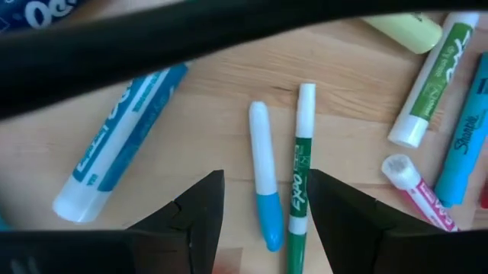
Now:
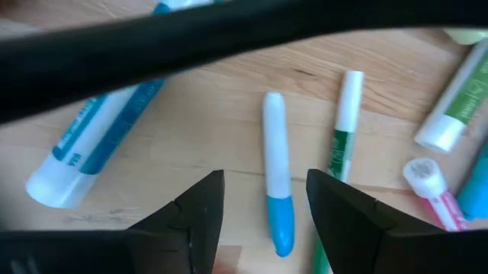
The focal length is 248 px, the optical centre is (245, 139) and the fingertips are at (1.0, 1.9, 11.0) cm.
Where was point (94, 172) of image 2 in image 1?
[109, 189]
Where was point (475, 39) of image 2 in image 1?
[427, 49]
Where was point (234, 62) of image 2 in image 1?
[221, 85]
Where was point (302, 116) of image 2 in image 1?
[283, 125]
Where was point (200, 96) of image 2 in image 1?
[194, 116]
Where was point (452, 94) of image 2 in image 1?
[415, 97]
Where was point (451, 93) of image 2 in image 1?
[414, 96]
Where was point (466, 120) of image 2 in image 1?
[429, 118]
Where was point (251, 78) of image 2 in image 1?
[236, 97]
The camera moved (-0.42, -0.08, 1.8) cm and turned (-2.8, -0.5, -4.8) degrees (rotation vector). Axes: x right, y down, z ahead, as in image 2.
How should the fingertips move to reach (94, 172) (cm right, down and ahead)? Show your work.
Same point in image 1: (109, 189)
Lens distortion: small
Without the rotation = (109, 189) rotated by (2.8, 0.5, 4.8) degrees = (110, 165)
Disparity in x = 110 − 94 = 16 px
Pixels from centre = 110 − 245 = -135 px
Depth = (focal length × move right − pixels from centre × move ahead) / disparity = (248 × (-0.42) − (-135) × 1.8) / 16 = (-104.16 − (-243)) / 16 = 138.84 / 16 = 8.7 cm
Right of the camera = (x − centre x) × depth / focal length = (94 − 245) × 8.7 / 248 = -5.3 cm
Down from the camera = (y − centre y) × depth / focal length = (172 − 139) × 8.7 / 248 = 1.2 cm
From the fingertips = (right, down, depth) − fingertips = (-5.3, 1.2, 8.7) − (1.0, 1.9, 11.0) = (-6.3, -0.7, -2.3) cm
Between the fingers? no
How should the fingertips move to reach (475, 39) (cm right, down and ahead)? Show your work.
Same point in image 1: (427, 49)
Lens distortion: small
Without the rotation = (427, 49) rotated by (2.8, 0.5, 4.8) degrees = (441, 51)
Disparity in x = 441 − 475 = -34 px
Pixels from centre = 441 − 245 = 196 px
Depth = (focal length × move right − pixels from centre × move ahead) / disparity = (248 × (-0.42) − 196 × 1.8) / (-34) = (-104.16 − 352.8) / (-34) = -456.96 / (-34) = 13.4 cm
Right of the camera ≈ 12.6 cm
Down from the camera ≈ -5.5 cm
From the fingertips = (right, down, depth) − fingertips = (12.6, -5.5, 13.4) − (1.0, 1.9, 11.0) = (11.6, -7.4, 2.4) cm
Between the fingers? no
